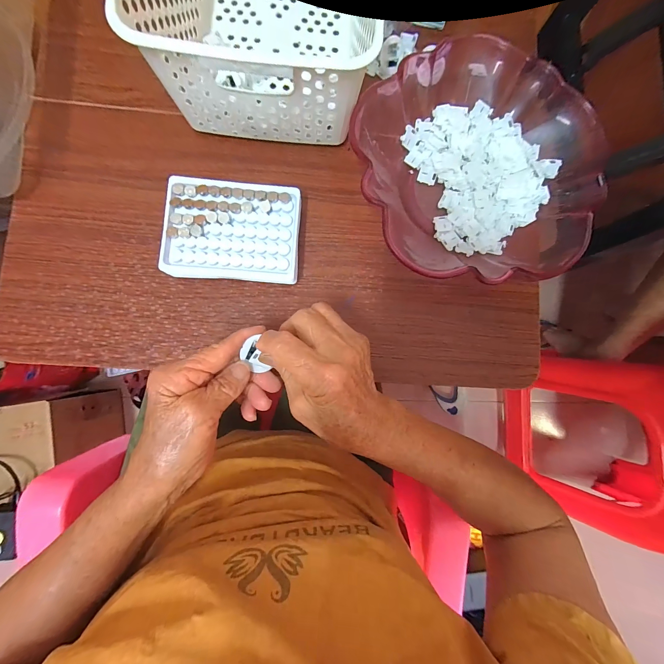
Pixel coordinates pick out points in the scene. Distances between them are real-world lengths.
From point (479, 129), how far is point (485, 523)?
40.6cm

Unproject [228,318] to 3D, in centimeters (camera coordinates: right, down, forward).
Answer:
(-11.2, -1.5, 31.9)

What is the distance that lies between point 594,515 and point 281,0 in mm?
945

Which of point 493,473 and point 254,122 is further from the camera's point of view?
point 254,122

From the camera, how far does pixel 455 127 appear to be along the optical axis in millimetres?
335

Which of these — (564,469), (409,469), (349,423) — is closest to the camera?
(349,423)

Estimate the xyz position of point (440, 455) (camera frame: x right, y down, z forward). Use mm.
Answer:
(86, 98, 237)

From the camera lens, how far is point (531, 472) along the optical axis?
0.69 metres

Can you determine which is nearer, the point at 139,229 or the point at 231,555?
the point at 231,555

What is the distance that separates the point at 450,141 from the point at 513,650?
0.44m

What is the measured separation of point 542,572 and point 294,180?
42.0 centimetres

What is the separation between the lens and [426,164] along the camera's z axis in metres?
0.34

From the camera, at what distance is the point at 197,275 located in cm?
29.7

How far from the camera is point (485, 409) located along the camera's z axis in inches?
34.33

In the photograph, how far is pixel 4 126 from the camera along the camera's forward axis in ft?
1.04

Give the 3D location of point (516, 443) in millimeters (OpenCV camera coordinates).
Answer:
(460, 279, 741)

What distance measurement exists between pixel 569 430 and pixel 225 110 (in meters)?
1.18

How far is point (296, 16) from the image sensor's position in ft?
1.17

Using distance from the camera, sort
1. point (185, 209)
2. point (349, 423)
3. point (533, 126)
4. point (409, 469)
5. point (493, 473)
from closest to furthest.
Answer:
point (349, 423) < point (409, 469) < point (493, 473) < point (185, 209) < point (533, 126)

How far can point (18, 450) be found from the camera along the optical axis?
561 millimetres

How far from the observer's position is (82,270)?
31.3 cm

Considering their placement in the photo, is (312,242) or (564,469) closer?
(312,242)

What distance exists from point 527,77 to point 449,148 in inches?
3.72
